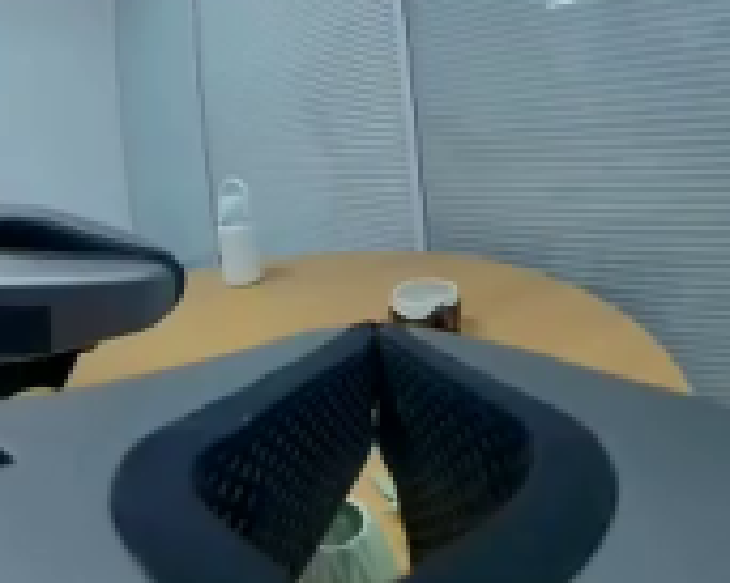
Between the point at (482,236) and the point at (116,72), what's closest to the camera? the point at (482,236)
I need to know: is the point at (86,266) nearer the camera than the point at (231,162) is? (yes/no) yes
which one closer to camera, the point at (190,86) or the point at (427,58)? the point at (427,58)
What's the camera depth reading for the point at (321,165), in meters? roughly 1.24 m
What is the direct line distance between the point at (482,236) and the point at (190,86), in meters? roughly 1.42 m
